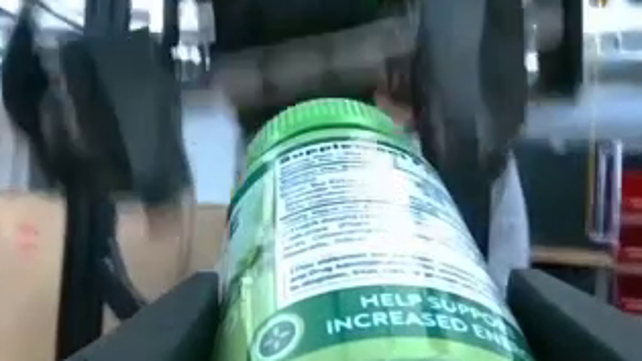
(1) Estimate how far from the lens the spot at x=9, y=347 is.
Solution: 2269 millimeters
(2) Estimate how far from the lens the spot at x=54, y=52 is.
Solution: 203 millimeters
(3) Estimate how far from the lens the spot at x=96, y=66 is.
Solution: 195 millimeters
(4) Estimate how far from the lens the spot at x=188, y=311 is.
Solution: 88 millimeters
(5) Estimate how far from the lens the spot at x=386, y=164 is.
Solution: 122 millimeters
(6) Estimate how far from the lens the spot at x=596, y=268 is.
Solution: 3721 millimeters
